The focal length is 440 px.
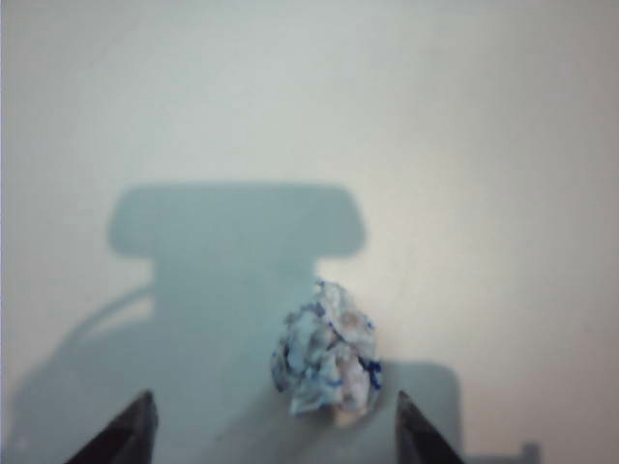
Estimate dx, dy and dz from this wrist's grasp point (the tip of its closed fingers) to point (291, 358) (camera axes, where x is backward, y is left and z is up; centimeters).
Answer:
(-4.2, -0.1, -0.1)

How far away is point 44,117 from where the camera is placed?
0.521 feet

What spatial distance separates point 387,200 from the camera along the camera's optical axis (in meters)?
0.151

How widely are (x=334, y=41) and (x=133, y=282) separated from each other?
0.110 meters

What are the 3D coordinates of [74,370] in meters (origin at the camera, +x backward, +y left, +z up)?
(-0.155, 0.085, -0.049)

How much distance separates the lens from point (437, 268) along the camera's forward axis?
149 millimetres

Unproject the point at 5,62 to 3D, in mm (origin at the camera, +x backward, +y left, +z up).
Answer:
(-160, 114, 63)

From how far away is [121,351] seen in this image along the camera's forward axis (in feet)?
0.508

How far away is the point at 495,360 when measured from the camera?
0.147 meters

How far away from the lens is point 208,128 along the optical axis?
155mm

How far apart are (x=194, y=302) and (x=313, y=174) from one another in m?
0.061

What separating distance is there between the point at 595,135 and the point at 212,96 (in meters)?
0.131

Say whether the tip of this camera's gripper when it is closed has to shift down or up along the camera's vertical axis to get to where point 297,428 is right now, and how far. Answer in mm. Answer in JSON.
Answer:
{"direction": "down", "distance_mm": 29}

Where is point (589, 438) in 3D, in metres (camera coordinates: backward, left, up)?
(-0.145, -0.090, -0.068)

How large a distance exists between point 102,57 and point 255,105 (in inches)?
2.31

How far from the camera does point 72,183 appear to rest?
0.157 m

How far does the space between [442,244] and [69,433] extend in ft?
0.480

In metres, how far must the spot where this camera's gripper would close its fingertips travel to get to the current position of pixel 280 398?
0.059

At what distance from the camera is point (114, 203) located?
0.513 ft

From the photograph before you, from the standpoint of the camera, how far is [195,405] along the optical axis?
153mm

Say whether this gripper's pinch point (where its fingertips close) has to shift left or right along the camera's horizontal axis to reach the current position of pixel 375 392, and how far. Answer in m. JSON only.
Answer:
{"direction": "right", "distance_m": 0.028}

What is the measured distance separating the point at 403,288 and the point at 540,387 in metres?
0.055
